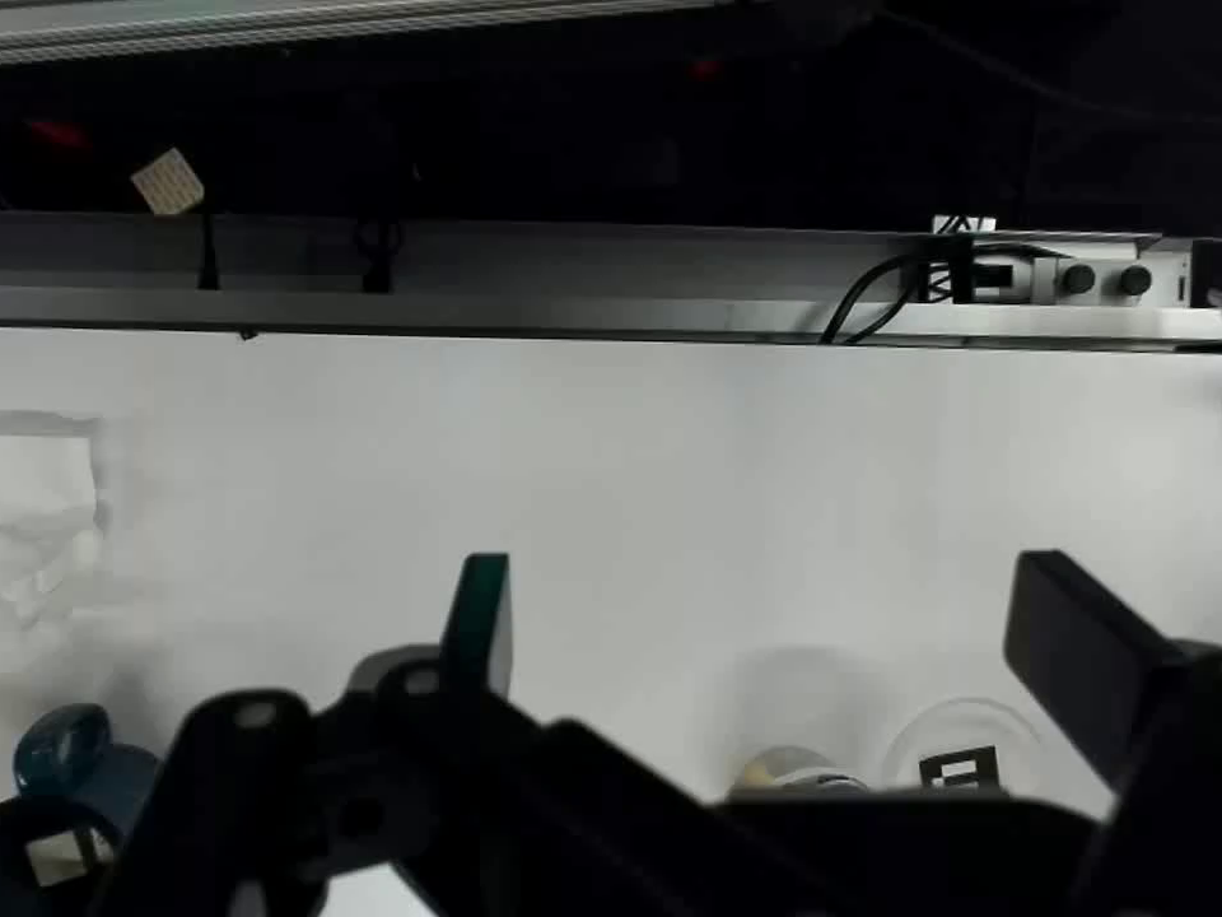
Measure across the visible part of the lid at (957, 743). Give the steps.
True size ≈ 10.3 cm
Endpoints: (894, 740), (1041, 748)
Size in pixels = √((1041 − 894)² + (748 − 740)²) = 147 px
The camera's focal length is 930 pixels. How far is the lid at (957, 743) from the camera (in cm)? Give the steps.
Distance = focal length × true size ÷ size in pixels = 930 × 10.3 ÷ 147 = 65.2 cm
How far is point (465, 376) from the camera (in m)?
0.603
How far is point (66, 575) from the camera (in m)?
0.600
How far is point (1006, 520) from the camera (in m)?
0.628
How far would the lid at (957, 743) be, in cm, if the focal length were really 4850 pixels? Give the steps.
Distance = focal length × true size ÷ size in pixels = 4850 × 10.3 ÷ 147 = 339.8 cm
